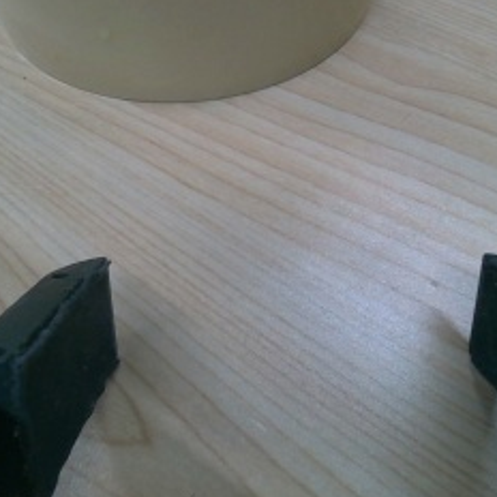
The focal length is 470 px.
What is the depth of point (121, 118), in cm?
13.4
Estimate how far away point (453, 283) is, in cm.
10.9
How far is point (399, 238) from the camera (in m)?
0.115
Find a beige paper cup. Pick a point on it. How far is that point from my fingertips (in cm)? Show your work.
Where the fingertips would meet: pixel (290, 284), depth ~ 11.2 cm
Beige paper cup: pixel (140, 46), depth ~ 11.9 cm
Ahead = object depth - fingertip depth = 11.9 - 11.2 = 0.7 cm
Right of the fingertips ~ -3.8 cm
Down from the fingertips ~ -6.1 cm
Total distance = sqrt(ahead**2 + right**2 + down**2) = sqrt(0.7**2 + (-3.8)**2 + (-6.1)**2) = 7.2 cm
